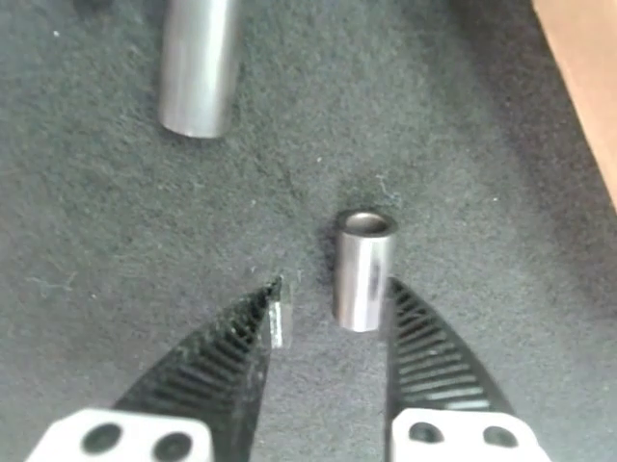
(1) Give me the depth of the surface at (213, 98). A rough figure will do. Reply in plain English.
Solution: 0.11 m or so.
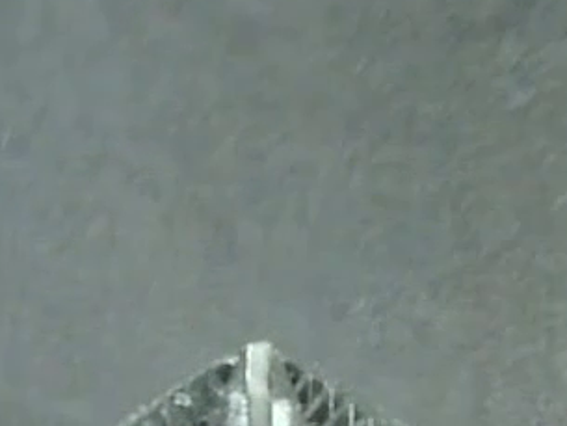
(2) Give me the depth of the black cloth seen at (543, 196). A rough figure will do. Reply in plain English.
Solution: 0.20 m or so.
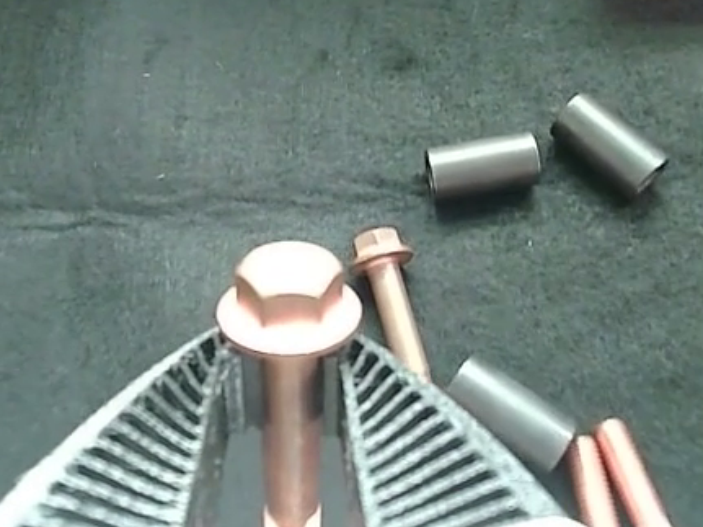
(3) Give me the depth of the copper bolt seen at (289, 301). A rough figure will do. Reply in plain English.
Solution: 0.12 m or so.
